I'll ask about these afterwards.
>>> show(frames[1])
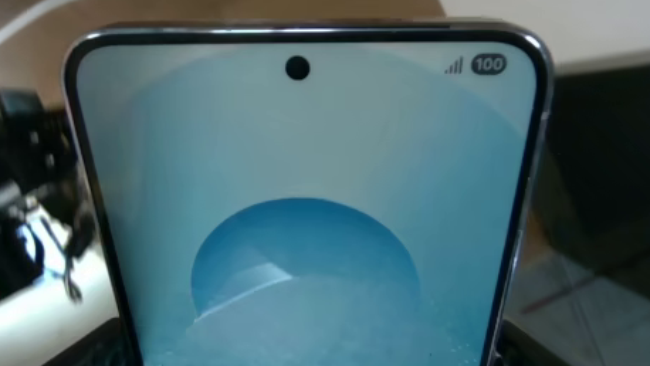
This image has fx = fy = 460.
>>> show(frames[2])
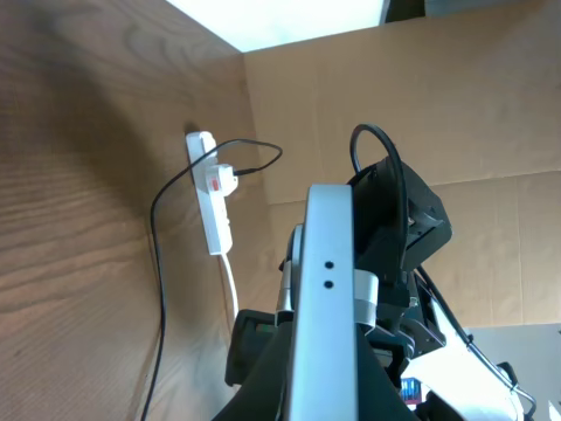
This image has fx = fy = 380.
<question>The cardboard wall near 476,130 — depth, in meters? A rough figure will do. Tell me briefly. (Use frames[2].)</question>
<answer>Close to 0.90 m.</answer>
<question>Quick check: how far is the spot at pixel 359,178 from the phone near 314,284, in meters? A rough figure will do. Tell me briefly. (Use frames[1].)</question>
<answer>About 0.02 m apart.</answer>
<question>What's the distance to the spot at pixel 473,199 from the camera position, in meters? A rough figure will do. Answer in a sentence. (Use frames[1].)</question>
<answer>I'd say 0.07 m.</answer>
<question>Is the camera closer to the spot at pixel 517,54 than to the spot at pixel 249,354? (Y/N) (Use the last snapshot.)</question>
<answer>N</answer>
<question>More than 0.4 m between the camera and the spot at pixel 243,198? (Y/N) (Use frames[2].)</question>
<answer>Y</answer>
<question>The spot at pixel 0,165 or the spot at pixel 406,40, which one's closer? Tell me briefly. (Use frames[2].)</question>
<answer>Should be the spot at pixel 0,165.</answer>
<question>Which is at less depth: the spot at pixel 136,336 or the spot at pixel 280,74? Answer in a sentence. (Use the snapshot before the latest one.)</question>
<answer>The spot at pixel 280,74 is in front.</answer>
